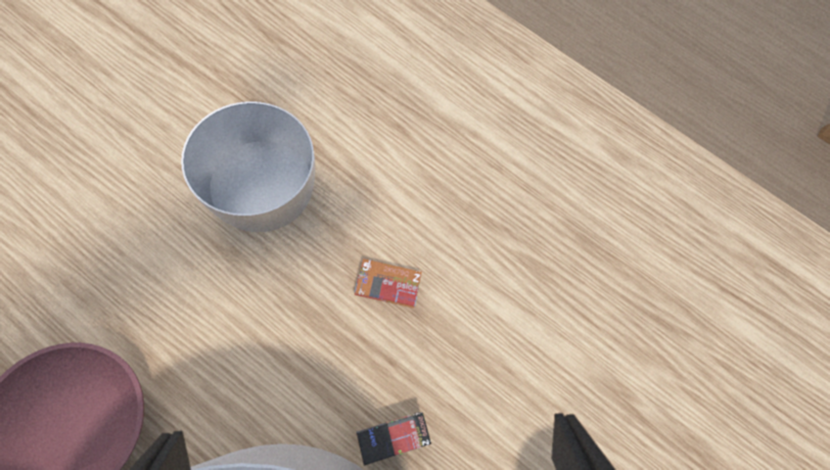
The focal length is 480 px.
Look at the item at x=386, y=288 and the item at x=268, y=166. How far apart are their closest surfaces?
7 centimetres
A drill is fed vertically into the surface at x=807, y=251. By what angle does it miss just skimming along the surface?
90°
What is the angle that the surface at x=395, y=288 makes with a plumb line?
90°
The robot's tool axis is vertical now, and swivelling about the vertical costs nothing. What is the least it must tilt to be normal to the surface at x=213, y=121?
88°
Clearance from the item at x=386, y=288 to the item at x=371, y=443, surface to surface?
9 centimetres
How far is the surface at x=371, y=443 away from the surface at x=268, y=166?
27 centimetres
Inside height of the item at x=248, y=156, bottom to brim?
6 centimetres
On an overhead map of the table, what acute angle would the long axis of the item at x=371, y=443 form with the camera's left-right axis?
16°
